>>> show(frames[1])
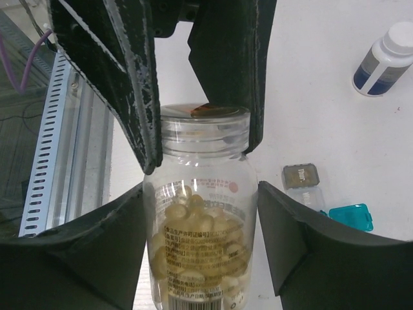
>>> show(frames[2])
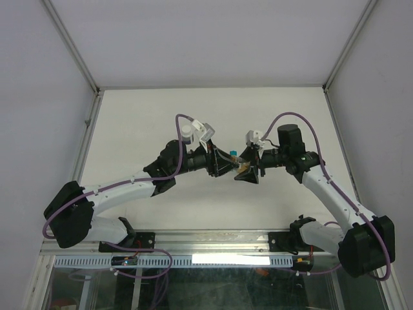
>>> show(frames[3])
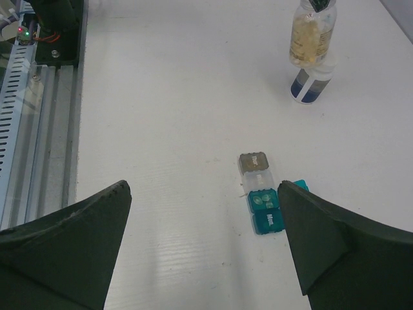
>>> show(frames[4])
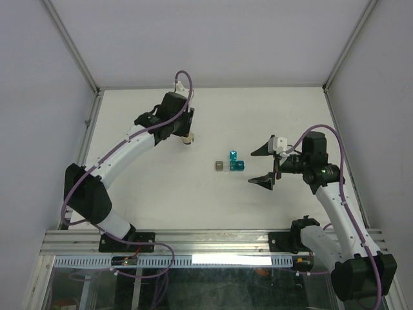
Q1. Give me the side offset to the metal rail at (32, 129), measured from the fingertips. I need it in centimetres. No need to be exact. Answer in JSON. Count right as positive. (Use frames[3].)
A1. {"right_cm": -27}

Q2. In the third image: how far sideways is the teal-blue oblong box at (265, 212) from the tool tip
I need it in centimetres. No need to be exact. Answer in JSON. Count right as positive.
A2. {"right_cm": 8}

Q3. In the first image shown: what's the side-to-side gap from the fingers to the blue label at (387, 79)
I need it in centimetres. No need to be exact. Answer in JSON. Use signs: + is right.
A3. {"right_cm": 23}

